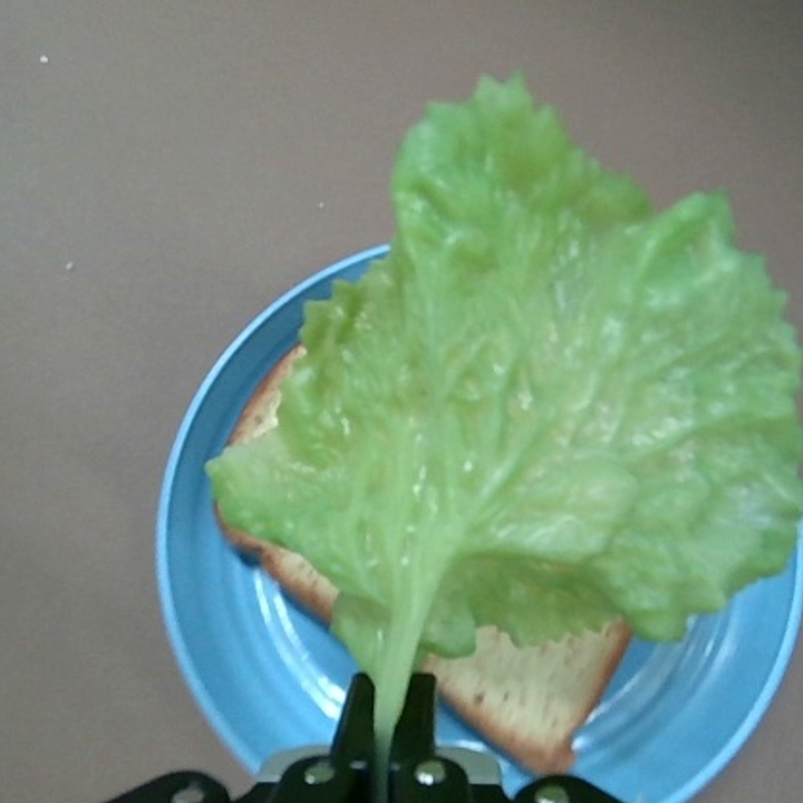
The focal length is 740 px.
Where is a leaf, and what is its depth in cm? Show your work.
Position in the image: (537, 449)
Edge pixels: (281, 549), (741, 251)
Apparent size = √((741 - 281)² + (549 - 251)²) = 548 px
Actual size ≈ 11.1 cm
Depth = focal length × actual size / apparent size = 740 × 11.1 / 548 = 15.0 cm
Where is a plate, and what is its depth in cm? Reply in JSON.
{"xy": [211, 562], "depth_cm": 23.9}
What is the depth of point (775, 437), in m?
0.153
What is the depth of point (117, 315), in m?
0.286
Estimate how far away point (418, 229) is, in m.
0.139
